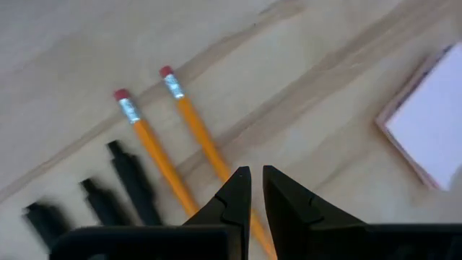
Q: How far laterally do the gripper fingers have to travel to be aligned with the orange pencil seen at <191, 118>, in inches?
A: 1.4 in left
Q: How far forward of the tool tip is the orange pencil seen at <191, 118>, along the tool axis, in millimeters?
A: 37 mm
